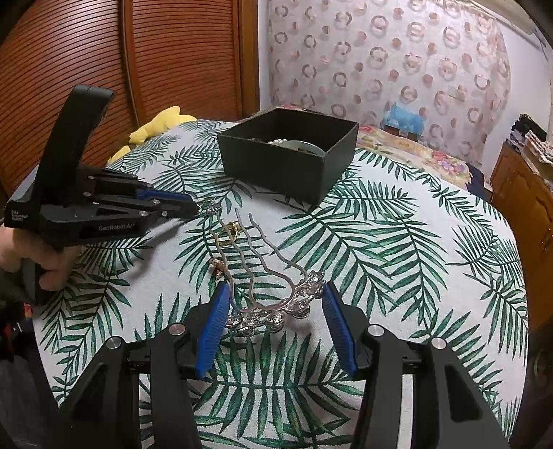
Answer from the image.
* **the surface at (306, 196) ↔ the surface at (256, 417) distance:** 0.193 metres
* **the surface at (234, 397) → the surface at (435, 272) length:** 0.185 metres
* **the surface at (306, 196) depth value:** 0.219 metres
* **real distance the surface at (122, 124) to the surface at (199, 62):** 0.521 metres
